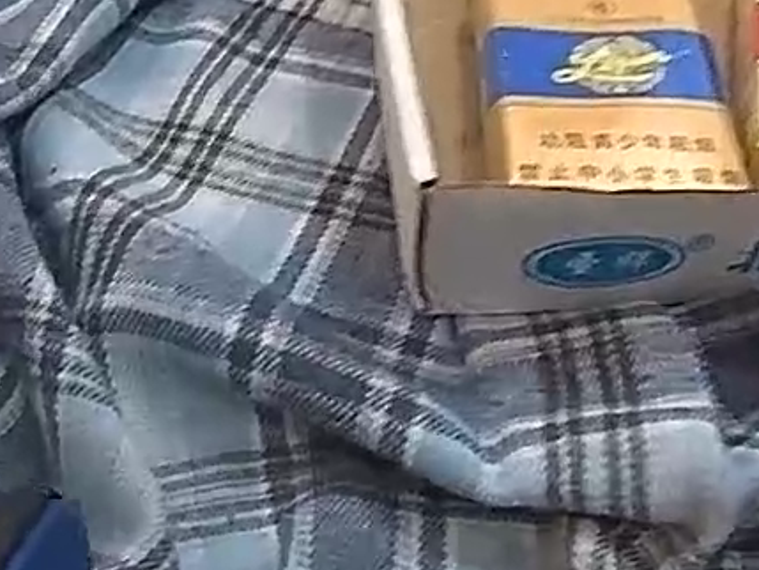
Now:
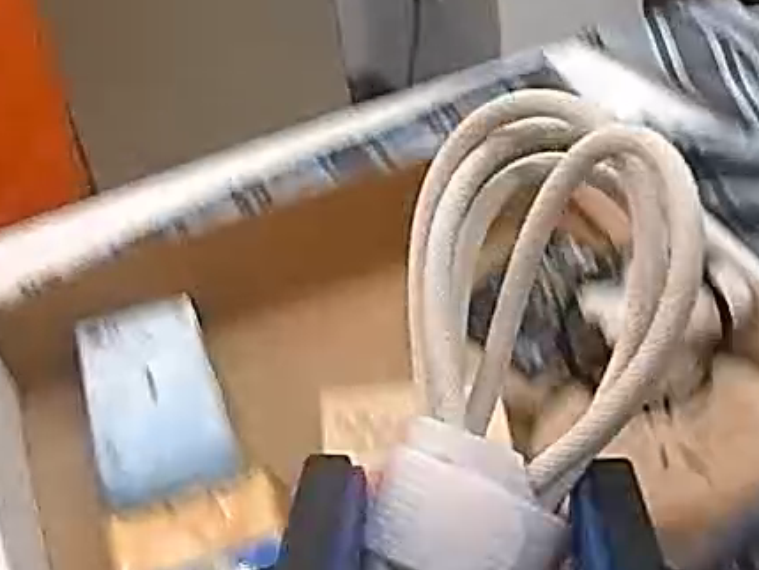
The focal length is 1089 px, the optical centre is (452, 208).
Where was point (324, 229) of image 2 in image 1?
out of view
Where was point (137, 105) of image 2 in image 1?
out of view
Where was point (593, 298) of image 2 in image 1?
out of view
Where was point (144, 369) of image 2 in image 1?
out of view
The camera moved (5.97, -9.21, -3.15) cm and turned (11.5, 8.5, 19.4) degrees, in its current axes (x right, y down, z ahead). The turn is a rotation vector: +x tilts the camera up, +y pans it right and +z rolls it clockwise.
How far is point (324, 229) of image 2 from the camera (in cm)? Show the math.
Match in image 1: out of view, so can't triangulate
Depth by eye ≈ 38.8 cm
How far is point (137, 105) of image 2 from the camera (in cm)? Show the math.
Match in image 1: out of view, so can't triangulate
Depth by eye ≈ 112.0 cm
